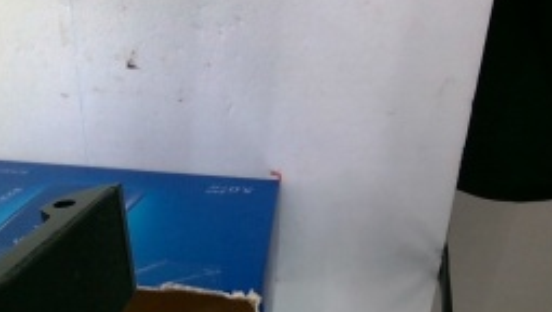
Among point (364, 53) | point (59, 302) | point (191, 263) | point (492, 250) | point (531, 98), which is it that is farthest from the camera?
point (492, 250)

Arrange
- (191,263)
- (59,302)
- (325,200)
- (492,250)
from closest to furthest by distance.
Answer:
(59,302) → (191,263) → (325,200) → (492,250)

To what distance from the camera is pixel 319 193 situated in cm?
37.7

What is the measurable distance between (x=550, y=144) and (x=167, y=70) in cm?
33.8

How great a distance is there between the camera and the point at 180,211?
0.309 m

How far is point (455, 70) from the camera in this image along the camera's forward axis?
0.344 m

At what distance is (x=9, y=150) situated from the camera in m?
0.381

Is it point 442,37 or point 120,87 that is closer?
point 442,37

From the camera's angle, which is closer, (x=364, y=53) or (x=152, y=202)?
(x=152, y=202)

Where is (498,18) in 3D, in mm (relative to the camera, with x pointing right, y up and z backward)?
(196, 121, -408)

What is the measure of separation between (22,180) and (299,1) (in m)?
0.232

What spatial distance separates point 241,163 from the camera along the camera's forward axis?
37.4 cm

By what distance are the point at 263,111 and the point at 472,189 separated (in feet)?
0.759

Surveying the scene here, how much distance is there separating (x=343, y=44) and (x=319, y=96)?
0.134 ft

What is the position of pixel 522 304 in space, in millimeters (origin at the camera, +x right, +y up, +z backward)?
(581, -348, -1037)

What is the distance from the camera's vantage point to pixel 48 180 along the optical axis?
1.134ft

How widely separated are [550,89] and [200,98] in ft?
0.976

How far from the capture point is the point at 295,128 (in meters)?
0.363

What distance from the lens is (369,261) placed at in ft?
1.284

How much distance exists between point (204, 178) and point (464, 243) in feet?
2.639

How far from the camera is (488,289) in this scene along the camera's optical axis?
3.371 ft

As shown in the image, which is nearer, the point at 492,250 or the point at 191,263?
the point at 191,263

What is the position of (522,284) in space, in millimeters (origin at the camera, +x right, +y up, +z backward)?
(571, -297, -1023)
